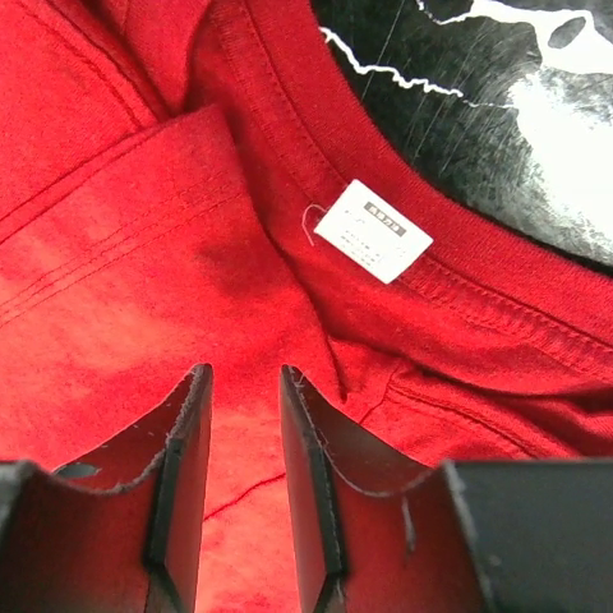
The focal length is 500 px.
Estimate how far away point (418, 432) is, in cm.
17.4
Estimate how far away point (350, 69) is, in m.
0.122
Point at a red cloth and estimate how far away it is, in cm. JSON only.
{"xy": [141, 150], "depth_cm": 13.8}
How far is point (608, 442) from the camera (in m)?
0.149
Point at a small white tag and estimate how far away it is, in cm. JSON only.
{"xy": [363, 226], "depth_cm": 13.2}
